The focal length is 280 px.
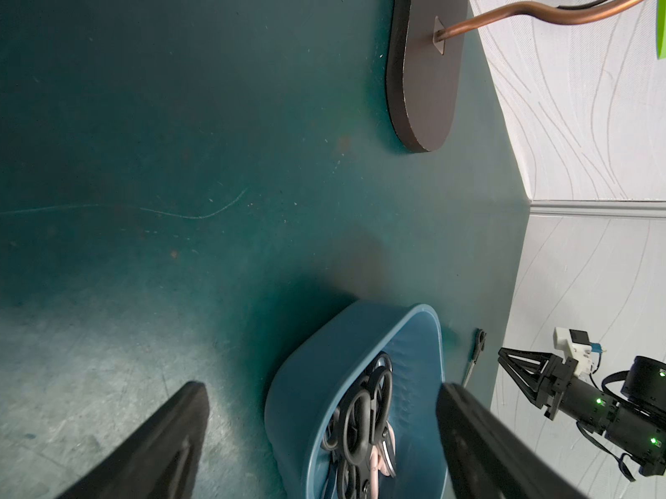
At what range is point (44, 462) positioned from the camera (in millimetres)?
120

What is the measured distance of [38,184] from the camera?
0.108 meters

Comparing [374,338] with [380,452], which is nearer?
[374,338]

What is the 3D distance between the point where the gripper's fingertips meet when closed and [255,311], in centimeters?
10.4

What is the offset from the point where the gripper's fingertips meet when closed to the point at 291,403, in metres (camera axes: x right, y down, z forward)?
(-0.023, 0.041, 0.077)

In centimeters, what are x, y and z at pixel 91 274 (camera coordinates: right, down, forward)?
(-11.0, 1.0, 12.3)

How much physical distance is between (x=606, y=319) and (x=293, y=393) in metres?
0.779

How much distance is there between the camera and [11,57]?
99mm

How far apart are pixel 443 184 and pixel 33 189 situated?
0.378 meters

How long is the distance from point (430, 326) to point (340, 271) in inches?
3.47

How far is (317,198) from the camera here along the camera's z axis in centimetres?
21.6

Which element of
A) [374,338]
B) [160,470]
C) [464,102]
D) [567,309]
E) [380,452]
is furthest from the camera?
[567,309]

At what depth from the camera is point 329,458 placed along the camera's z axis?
0.858 feet

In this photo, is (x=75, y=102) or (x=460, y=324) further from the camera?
(x=460, y=324)

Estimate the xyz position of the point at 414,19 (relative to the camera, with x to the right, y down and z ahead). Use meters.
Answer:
(0.073, -0.196, 0.251)

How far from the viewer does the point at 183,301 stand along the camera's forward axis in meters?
0.154

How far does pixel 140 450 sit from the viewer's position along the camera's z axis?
63mm

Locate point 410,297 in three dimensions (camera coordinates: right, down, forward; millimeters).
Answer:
(91, 53, 339)

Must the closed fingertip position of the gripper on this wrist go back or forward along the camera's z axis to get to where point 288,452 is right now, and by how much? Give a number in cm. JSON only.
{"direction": "forward", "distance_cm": 6.9}

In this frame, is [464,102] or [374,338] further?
[464,102]

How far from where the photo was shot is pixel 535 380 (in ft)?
1.566

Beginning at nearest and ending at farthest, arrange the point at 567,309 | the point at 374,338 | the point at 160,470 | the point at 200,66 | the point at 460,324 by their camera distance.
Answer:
the point at 160,470
the point at 200,66
the point at 374,338
the point at 460,324
the point at 567,309

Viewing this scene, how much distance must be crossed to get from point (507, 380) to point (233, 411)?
0.732 metres

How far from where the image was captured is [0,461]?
0.110 metres

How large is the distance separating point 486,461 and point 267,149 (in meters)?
0.175

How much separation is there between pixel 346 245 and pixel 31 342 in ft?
0.643

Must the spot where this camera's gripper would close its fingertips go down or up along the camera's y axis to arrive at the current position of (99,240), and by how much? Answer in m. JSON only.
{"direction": "up", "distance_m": 0.052}
